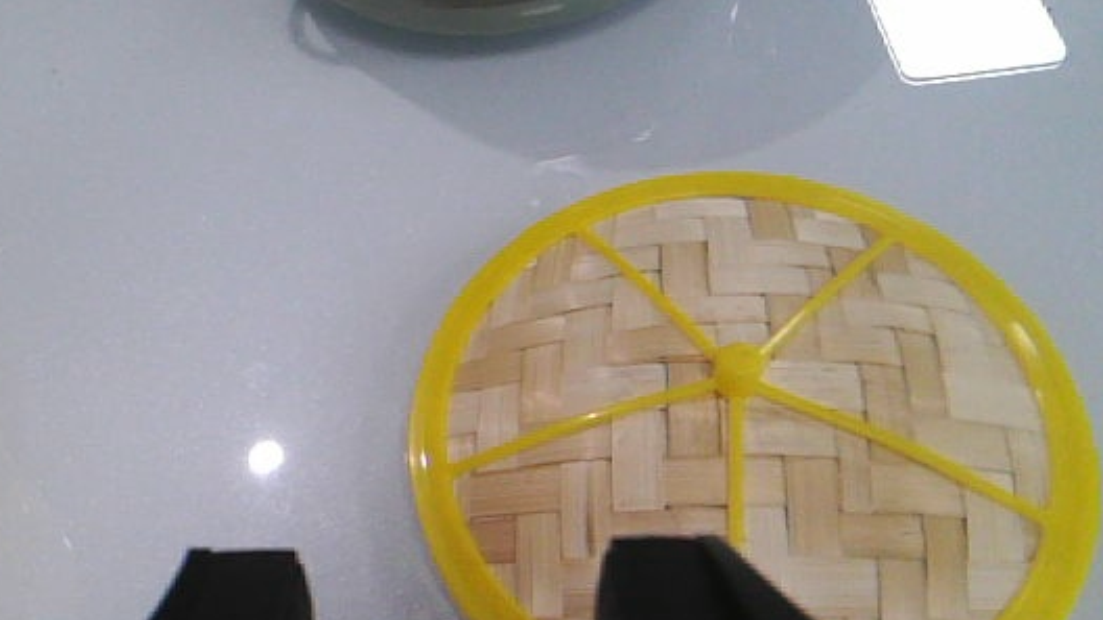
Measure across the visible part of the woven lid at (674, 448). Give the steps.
Real size ≈ 21.4 cm
Edges: (412, 454), (1088, 439)
Size in pixels = √((1088 - 412)² + (454 - 439)²) = 676 px
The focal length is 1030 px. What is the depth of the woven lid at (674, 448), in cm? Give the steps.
Distance = focal length · real size / size in pixels = 1030 · 21.4 / 676 = 32.6 cm
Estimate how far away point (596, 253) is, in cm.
38.4
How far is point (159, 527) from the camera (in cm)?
37.3
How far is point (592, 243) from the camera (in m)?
0.388
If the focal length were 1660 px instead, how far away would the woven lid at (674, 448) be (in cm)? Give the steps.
Distance = focal length · real size / size in pixels = 1660 · 21.4 / 676 = 52.6 cm
